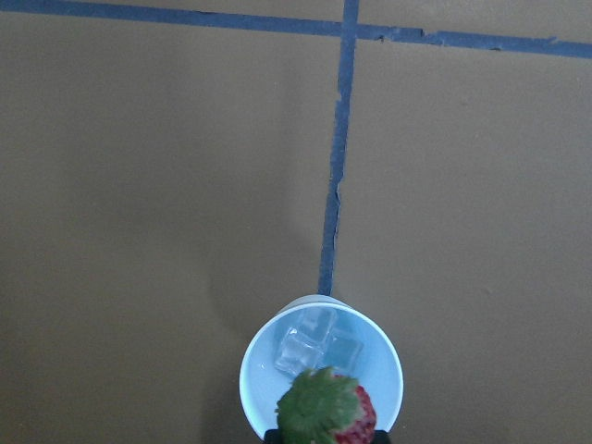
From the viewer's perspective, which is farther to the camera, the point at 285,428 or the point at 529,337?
the point at 529,337

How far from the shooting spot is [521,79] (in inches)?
11.13

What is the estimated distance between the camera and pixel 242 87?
11.24 inches

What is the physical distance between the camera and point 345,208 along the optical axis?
0.285 m

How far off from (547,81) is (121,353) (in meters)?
0.335

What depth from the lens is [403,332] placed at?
28.6 cm

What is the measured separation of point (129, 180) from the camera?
28.7 centimetres

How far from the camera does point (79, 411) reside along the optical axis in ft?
0.947

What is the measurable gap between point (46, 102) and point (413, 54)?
0.809 ft

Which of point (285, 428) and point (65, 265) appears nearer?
point (285, 428)

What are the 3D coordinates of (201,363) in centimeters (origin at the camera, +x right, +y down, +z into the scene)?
(-6.4, 9.3, 28.8)

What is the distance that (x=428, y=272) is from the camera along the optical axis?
0.285 meters

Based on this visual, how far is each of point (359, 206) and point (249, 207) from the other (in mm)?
73

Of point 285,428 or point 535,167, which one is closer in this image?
point 285,428

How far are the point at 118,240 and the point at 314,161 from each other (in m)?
0.141

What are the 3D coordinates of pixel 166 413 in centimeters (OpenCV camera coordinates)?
(-8.7, 12.7, 28.8)

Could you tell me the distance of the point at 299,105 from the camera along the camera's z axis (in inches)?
11.22

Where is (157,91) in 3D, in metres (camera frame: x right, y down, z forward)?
(-0.092, -0.089, 0.286)

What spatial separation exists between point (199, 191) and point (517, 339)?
233mm

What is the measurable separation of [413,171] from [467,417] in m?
0.167

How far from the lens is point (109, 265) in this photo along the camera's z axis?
0.945 ft
